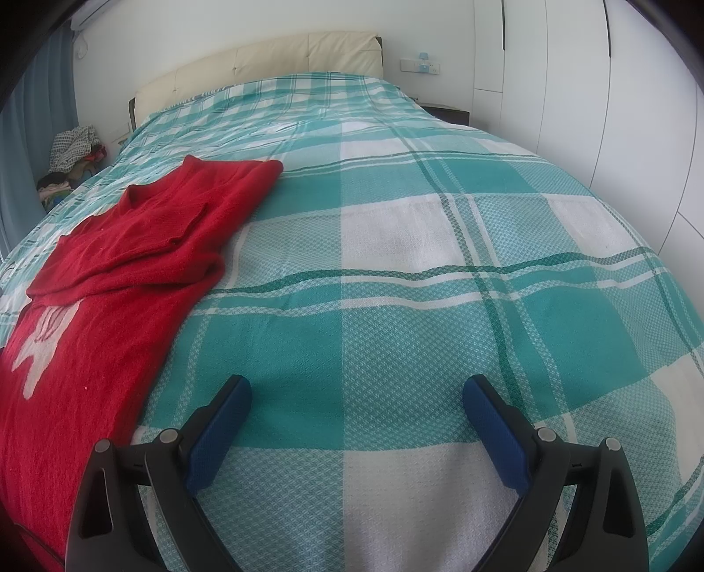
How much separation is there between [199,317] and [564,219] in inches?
10.36

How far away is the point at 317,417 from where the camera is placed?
0.298 ft

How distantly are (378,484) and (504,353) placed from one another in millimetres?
77

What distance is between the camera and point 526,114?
2.929 feet

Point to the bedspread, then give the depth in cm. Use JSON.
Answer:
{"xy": [440, 286], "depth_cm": 13.3}

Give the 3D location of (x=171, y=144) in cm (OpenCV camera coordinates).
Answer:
(-75.7, -65.3, 78.2)

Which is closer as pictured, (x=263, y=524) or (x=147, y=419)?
(x=263, y=524)

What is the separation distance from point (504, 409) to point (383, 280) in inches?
3.41

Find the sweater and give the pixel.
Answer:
(110, 282)

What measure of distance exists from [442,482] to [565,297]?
119 millimetres

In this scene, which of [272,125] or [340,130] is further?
[272,125]

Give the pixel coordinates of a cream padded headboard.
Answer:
[264,62]

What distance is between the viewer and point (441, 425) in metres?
0.088

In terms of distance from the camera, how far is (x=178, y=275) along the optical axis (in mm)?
142

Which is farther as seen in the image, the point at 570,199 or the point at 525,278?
the point at 570,199

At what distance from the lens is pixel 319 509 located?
0.068 meters

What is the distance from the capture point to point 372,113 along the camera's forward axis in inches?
23.85

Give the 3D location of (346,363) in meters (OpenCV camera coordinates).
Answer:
(-0.003, 0.024, 0.105)

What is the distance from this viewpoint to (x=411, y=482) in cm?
7.2

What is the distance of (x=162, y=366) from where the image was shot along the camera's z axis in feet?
0.354
